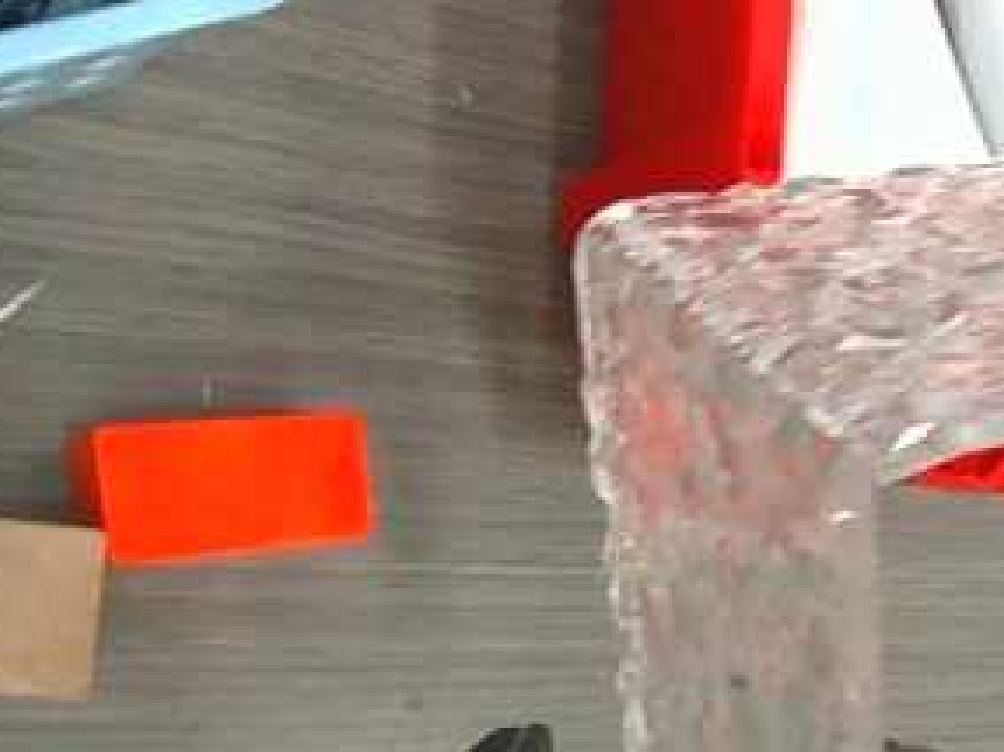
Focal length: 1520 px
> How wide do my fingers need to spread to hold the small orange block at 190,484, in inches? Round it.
approx. 1 in
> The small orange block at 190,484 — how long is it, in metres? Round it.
approx. 0.05 m
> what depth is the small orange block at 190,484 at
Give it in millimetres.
approx. 279 mm
